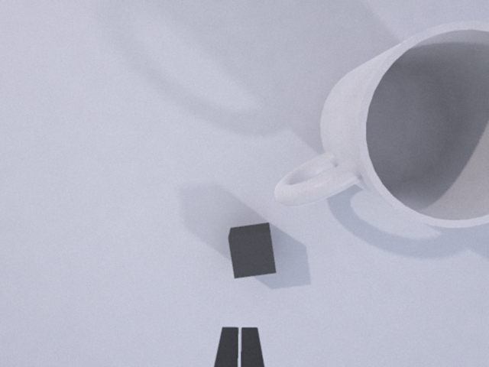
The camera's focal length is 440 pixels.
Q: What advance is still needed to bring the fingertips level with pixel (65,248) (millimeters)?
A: Approximately 120 millimetres.
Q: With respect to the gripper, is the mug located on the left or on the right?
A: Right.
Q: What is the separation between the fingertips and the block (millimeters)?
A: Approximately 93 millimetres.
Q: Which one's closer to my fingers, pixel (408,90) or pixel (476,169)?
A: Pixel (476,169).
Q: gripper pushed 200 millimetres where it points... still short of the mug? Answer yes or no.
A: No.
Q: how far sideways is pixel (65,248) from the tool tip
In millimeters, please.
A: Left by 110 millimetres.
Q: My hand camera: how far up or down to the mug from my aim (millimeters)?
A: Up by 71 millimetres.
